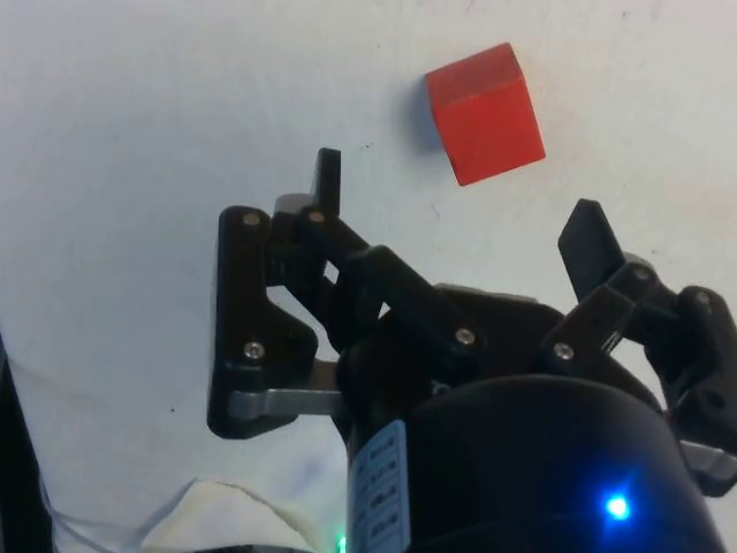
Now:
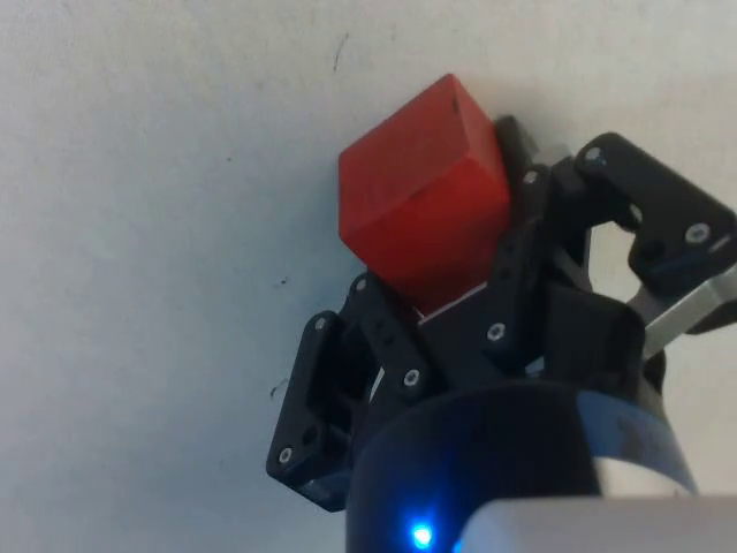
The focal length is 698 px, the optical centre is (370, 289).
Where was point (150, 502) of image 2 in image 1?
[170, 312]
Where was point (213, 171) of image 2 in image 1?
[364, 50]
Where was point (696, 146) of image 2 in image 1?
[641, 132]
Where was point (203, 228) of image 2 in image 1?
[336, 89]
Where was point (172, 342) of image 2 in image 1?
[268, 171]
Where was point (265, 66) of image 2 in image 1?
out of view
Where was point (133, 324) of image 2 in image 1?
[249, 147]
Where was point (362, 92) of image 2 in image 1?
[476, 30]
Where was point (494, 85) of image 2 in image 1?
[549, 53]
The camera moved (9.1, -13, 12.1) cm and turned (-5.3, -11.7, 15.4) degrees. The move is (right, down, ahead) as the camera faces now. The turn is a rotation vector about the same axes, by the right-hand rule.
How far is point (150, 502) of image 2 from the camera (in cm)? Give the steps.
In image 1: (170, 312)
Lens distortion: small
With the camera's turn undone = (170, 312) rotated by (5.3, 11.7, -15.4) degrees = (320, 280)
Parallax in y = 280 − 502 = -222 px
Pixels from centre = 280 − 289 = -9 px
Depth = (focal length × move down − pixels from centre × move ahead) / parallax = (698 × (-13) − (-9) × 12.1) / (-222) = (-9074 − (-108.9)) / (-222) = -8965.1 / (-222) = 40.4 cm
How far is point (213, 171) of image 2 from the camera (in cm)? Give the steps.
In image 1: (364, 50)
Lens distortion: small
With the camera's turn undone = (364, 50) rotated by (5.3, 11.7, -15.4) degrees = (433, -36)
Parallax in x = 433 − 213 = 220 px
Pixels from centre = 433 − 370 = 63 px
Depth = (focal length × move right − pixels from centre × move ahead) / parallax = (698 × 9.1 − 63 × 12.1) / 220 = (6351.8 − 762.3) / 220 = 5589.5 / 220 = 25.4 cm
